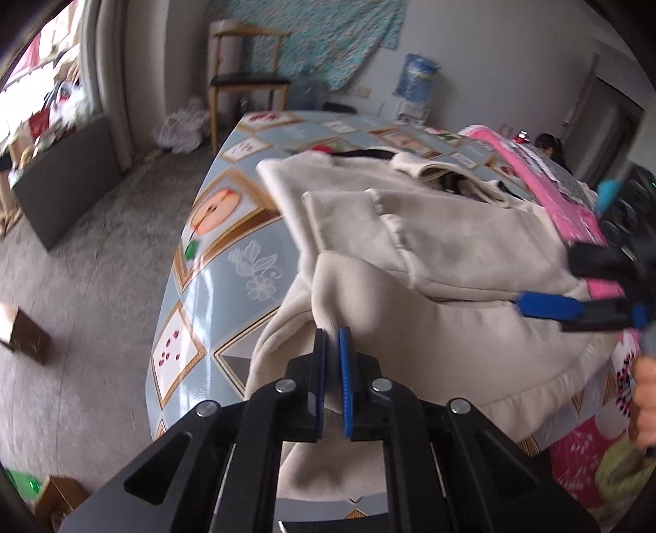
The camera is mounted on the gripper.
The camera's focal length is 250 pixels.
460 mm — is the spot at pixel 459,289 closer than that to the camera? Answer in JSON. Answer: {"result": true}
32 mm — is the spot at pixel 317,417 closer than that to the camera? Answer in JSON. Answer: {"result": false}
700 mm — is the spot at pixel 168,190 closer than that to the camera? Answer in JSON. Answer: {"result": false}
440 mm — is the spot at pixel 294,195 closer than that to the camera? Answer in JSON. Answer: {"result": true}
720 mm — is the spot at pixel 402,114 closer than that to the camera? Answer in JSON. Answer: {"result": false}
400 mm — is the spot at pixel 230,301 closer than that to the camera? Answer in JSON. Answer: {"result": true}
